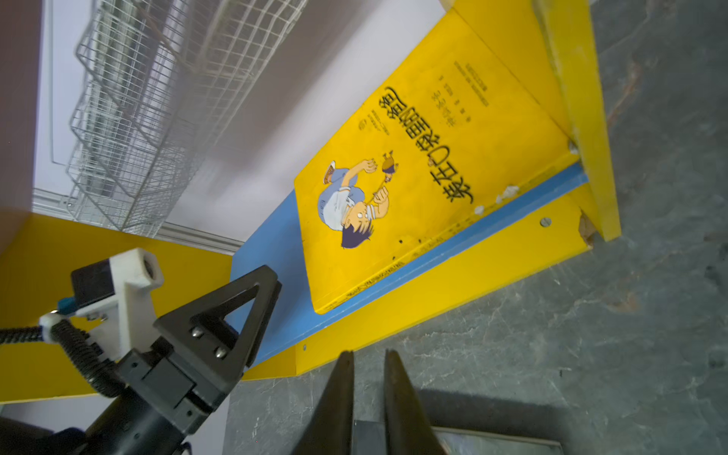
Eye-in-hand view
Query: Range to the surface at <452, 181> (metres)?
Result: 0.159
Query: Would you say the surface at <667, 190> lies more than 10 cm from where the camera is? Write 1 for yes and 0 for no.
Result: 1
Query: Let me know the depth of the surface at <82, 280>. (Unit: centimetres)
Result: 18.7
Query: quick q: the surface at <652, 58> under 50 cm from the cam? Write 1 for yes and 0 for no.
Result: 1
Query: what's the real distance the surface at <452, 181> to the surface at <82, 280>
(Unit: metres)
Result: 0.272
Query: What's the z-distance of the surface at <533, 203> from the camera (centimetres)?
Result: 15.3
